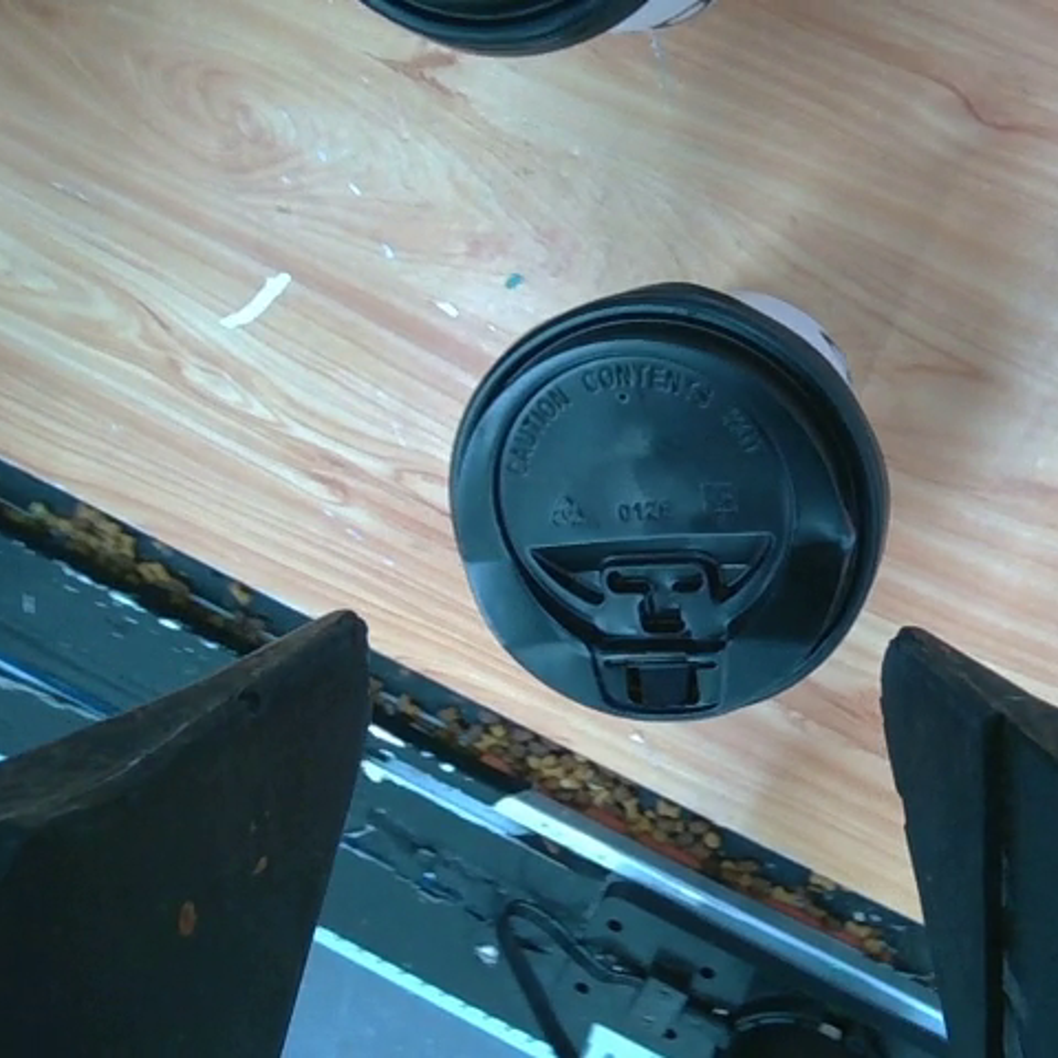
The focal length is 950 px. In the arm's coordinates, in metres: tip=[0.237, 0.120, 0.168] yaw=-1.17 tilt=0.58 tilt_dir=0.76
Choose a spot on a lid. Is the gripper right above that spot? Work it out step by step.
Lid: at (666, 463)
Going straight down, the gripper lands at: (676, 551)
Error right in the picture: about -0.002 m
Error up in the picture: about 0.017 m
Picture right, in the arm's axes = (cos(yaw), sin(yaw)) = (cos(-1.17), sin(-1.17)) = (0.390, -0.921)
Picture up, in the arm's axes = (-sin(yaw), cos(yaw)) = (0.921, 0.390)
Move = error right * picture right + error up * picture up = -0.002 * (0.390, -0.921) + 0.017 * (0.921, 0.390) = (0.015, 0.008) m
Target = tip + move = (0.237, 0.120) + (0.015, 0.008) = (0.252, 0.128) m
Distance to move = sqrt(0.015^2 + 0.008^2) = 0.017 m
Lined up (within 0.02 m)? 0.017 < 0.02, so yes
